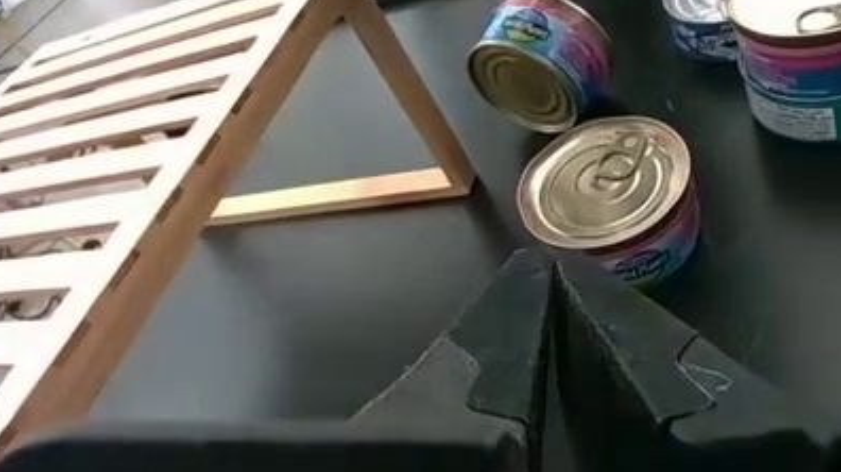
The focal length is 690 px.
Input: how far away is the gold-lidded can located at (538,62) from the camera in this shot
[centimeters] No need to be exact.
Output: Somewhere near 39 centimeters.
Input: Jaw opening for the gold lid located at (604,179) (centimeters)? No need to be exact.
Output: It's about 9 centimeters across.
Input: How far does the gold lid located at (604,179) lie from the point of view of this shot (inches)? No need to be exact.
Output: About 13 inches from the camera.
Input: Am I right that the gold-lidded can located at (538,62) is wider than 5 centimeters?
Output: yes
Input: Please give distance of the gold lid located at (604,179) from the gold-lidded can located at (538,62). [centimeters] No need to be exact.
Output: Straight line: 9 centimeters.
